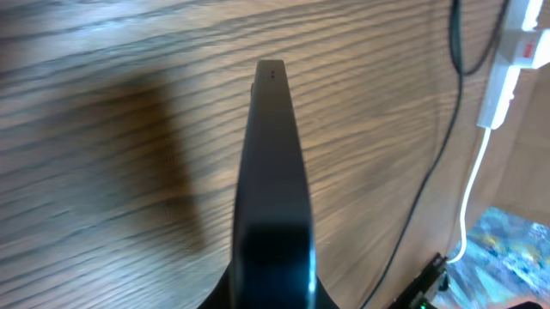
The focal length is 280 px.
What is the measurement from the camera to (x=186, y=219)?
15.9cm

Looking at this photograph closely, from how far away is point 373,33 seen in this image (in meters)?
0.217

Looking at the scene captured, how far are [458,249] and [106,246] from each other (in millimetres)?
801

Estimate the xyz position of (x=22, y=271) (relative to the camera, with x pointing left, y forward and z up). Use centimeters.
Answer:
(10.6, 11.6, -4.9)

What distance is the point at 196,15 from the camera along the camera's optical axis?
12.9 centimetres

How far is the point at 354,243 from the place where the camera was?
0.311 metres

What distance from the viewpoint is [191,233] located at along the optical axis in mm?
165

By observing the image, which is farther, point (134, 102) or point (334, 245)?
point (334, 245)

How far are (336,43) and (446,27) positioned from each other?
180 mm

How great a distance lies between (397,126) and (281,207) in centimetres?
27.0

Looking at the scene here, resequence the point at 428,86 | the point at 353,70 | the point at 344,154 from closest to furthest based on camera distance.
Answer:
the point at 353,70, the point at 344,154, the point at 428,86

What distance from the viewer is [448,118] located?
381 millimetres

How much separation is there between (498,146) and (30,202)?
0.815 metres

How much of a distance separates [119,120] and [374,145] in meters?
0.224

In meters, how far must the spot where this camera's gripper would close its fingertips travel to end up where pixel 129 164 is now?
0.081

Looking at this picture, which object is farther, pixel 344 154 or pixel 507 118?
pixel 507 118

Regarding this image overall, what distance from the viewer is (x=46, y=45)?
9.9cm

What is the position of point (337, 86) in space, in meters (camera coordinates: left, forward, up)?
(-0.046, 0.208, 0.052)

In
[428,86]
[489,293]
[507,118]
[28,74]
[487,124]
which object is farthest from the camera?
[489,293]

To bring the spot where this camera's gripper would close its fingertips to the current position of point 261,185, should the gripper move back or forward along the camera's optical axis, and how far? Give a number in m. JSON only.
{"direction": "back", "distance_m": 0.036}

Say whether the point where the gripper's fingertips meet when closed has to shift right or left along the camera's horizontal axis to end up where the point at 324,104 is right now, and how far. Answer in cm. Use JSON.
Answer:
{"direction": "right", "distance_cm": 3.7}

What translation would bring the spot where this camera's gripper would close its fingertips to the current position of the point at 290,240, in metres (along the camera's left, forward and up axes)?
(-0.004, -0.043, 0.018)

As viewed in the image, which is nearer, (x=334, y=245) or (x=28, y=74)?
(x=28, y=74)

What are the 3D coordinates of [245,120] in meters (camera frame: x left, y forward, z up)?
(0.018, 0.165, 0.020)

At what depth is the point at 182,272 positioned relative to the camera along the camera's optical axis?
0.170 meters

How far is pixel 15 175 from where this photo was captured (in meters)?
0.105

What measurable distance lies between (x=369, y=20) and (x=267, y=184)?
199 millimetres
